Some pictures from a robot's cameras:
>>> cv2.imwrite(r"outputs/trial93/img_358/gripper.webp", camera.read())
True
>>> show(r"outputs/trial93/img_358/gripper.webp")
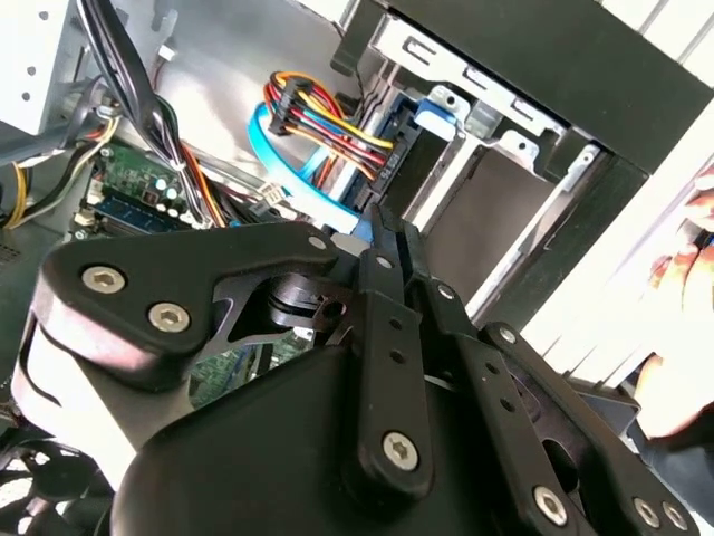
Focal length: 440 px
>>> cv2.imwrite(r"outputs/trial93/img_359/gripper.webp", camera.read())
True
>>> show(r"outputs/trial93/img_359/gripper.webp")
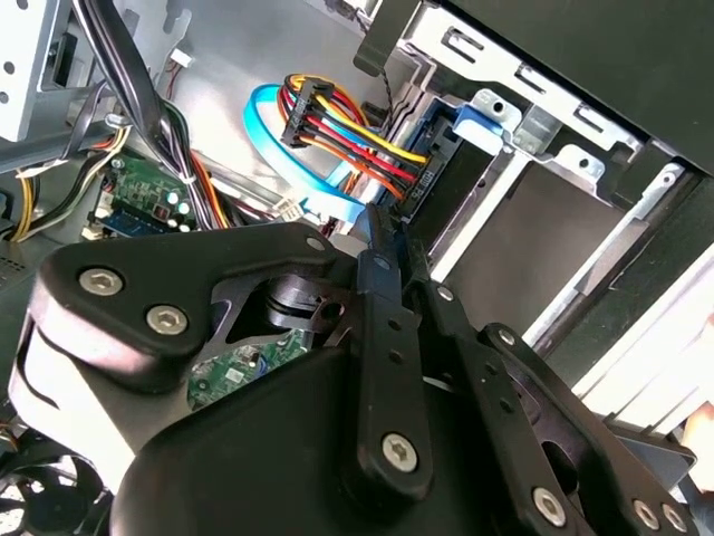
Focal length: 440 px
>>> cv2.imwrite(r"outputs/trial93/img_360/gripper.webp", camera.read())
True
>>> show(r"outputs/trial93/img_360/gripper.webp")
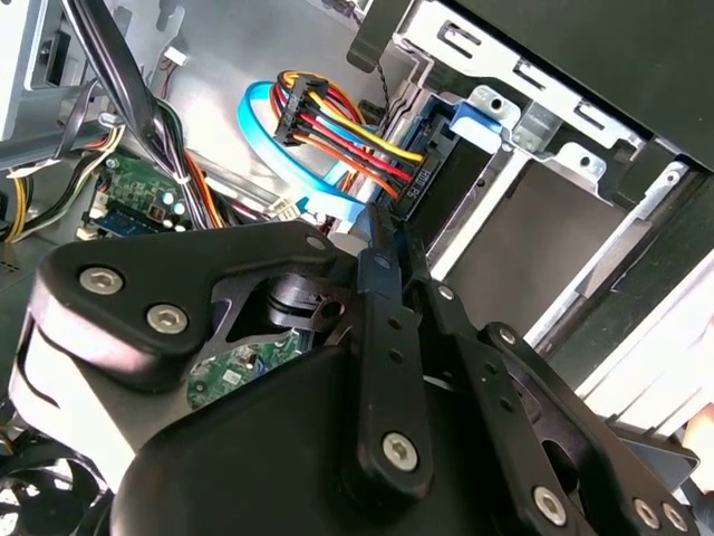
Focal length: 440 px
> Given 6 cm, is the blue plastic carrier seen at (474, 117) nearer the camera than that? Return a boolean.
false
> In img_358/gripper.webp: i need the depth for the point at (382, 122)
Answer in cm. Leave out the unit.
18.9
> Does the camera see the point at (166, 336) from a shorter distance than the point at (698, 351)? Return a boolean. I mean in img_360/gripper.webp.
true
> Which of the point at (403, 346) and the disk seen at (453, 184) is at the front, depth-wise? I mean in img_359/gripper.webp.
point at (403, 346)
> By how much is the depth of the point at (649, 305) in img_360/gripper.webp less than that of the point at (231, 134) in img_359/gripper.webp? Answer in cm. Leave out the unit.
15.8
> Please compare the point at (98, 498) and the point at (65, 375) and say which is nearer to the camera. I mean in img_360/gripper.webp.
point at (65, 375)
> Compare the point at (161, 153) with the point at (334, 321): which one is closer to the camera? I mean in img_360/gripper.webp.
point at (334, 321)
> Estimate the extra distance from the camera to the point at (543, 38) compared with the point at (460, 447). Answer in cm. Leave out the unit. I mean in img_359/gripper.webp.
4.1
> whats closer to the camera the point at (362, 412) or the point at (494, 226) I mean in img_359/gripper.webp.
point at (362, 412)
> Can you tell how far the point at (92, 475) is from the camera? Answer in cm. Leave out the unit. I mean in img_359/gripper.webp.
33.2
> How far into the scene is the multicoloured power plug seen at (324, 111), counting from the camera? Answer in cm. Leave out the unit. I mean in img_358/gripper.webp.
17.9
